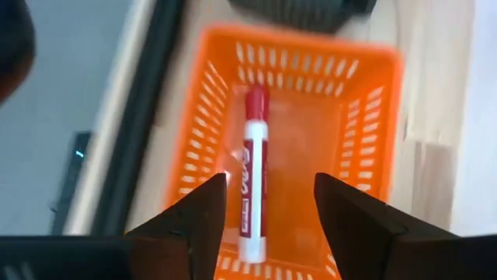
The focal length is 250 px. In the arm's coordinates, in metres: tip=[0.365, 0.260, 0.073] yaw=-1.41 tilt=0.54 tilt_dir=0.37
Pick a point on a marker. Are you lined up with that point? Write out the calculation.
Marker: at (254, 162)
Going straight down, the gripper lands at: (277, 186)
Error right in the picture ~ -0.015 m
Error up in the picture ~ 0.016 m
Picture right, in the arm's axes = (cos(yaw), sin(yaw)) = (cos(-1.41), sin(-1.41)) = (0.160, -0.987)
Picture up, in the arm's axes = (-sin(yaw), cos(yaw)) = (0.987, 0.160)
Move = error right * picture right + error up * picture up = -0.015 * (0.160, -0.987) + 0.016 * (0.987, 0.160) = (0.013, 0.017) m
New position = tip + move = (0.365, 0.260) + (0.013, 0.017) = (0.378, 0.277) m
Length of the move = sqrt(0.013**2 + 0.017**2) = 0.021 m
Lined up (within 0.02 m)? 0.021 >= 0.02, so no
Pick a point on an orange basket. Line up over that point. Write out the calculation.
Orange basket: at (365, 117)
Going straight down, the gripper lands at: (277, 186)
Error right in the picture ~ 0.055 m
Error up in the picture ~ 0.042 m
Picture right, in the arm's axes = (cos(yaw), sin(yaw)) = (cos(-1.41), sin(-1.41)) = (0.160, -0.987)
Picture up, in the arm's axes = (-sin(yaw), cos(yaw)) = (0.987, 0.160)
Move = error right * picture right + error up * picture up = 0.055 * (0.160, -0.987) + 0.042 * (0.987, 0.160) = (0.050, -0.048) m
New position = tip + move = (0.365, 0.260) + (0.050, -0.048) = (0.415, 0.212) m
Length of the move = sqrt(0.050**2 + (-0.048)**2) = 0.069 m
Already lined up (within 0.02 m)? 0.069 >= 0.02, so no
